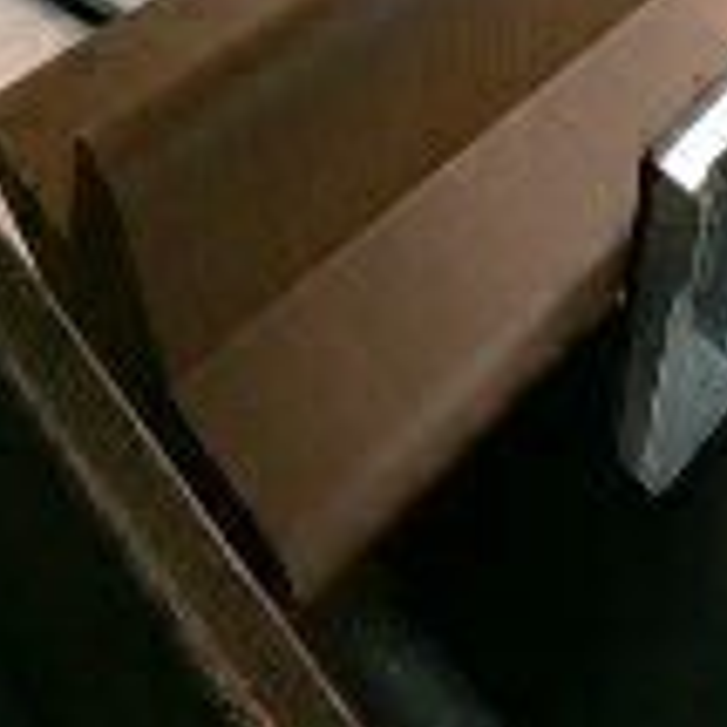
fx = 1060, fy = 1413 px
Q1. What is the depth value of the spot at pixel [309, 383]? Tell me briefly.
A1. The depth is 10.9 cm.

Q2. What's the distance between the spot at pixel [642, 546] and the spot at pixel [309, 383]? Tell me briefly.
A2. About 6.3 cm apart.

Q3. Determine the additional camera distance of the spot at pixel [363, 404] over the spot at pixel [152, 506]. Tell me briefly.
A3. About 3.7 cm further away.

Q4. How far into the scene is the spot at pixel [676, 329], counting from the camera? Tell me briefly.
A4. It's roughly 11.6 cm from the lens.

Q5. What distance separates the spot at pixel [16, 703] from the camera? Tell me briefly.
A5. I'd estimate 10.8 cm.

